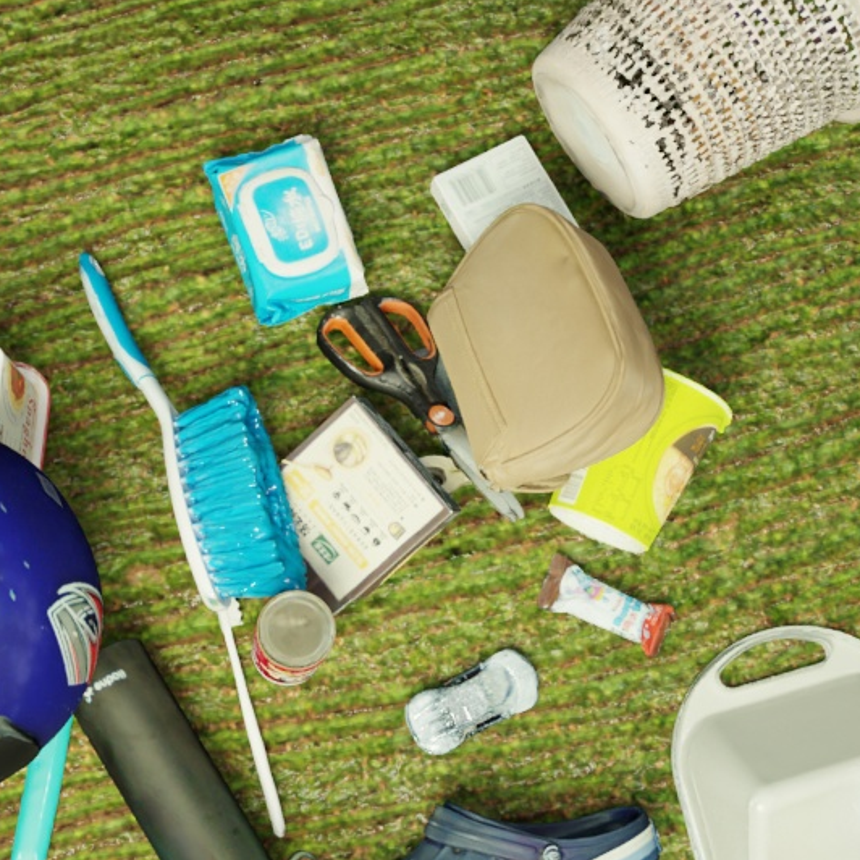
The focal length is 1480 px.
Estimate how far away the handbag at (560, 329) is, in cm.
105.8
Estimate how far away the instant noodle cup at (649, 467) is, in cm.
110.7
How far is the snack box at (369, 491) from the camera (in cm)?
108.7
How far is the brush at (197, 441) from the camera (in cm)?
108.1
